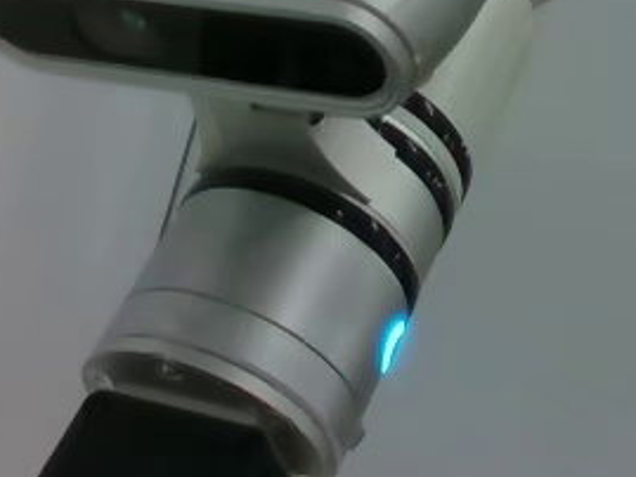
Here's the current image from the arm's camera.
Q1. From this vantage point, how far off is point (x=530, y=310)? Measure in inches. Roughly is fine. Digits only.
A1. 33

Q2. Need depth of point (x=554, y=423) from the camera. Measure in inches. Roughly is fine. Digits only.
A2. 32

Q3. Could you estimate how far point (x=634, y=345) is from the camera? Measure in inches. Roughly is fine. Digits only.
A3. 32

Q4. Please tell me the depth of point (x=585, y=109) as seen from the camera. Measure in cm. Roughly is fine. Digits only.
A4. 84

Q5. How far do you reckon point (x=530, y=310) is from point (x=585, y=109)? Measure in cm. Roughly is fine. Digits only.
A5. 12

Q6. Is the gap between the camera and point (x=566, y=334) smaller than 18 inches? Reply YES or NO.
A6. NO

